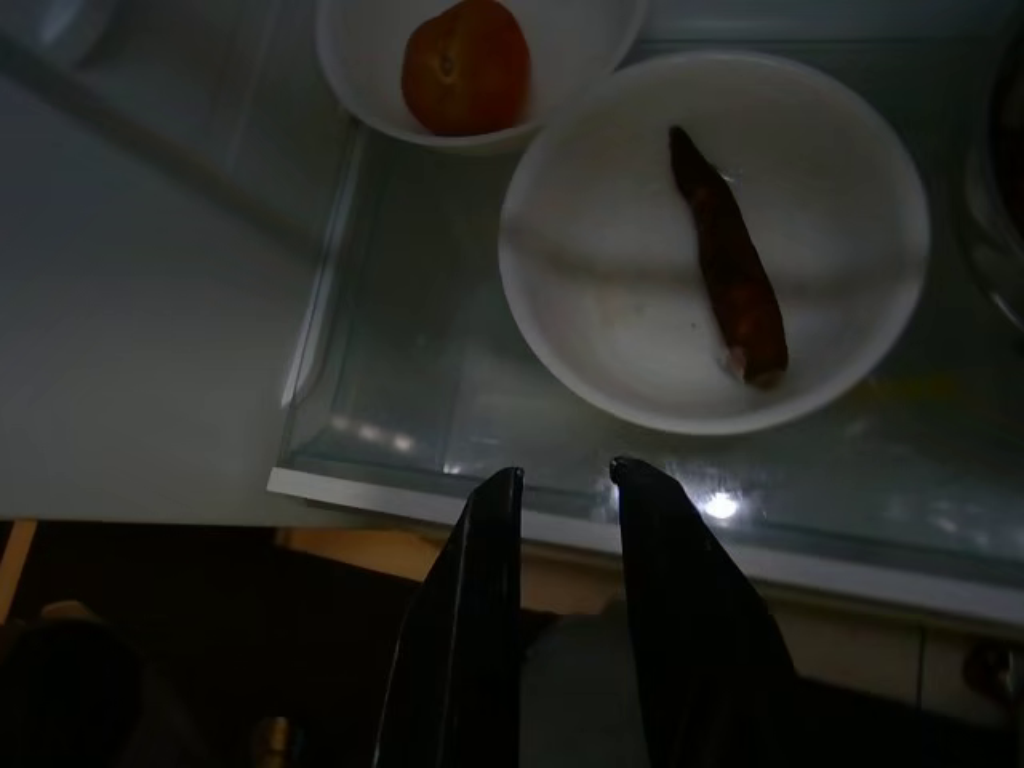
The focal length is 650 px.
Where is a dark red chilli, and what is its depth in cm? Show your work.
Position in the image: (730, 272)
Opposite edges: (699, 264), (754, 247)
Size in pixels = sqrt((754 - 699)^2 + (264 - 247)^2) = 58 px
True size: about 2.2 cm
Distance = focal length * true size / size in pixels = 650 * 2.2 / 58 = 24.7 cm
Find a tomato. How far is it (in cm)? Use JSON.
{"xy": [464, 63], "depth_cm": 28.2}
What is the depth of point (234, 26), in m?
0.26
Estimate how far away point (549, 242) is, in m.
0.28
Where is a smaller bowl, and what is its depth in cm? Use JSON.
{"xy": [360, 50], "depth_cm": 30.9}
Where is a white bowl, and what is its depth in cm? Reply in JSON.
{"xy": [559, 242], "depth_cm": 27.9}
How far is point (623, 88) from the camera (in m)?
0.26
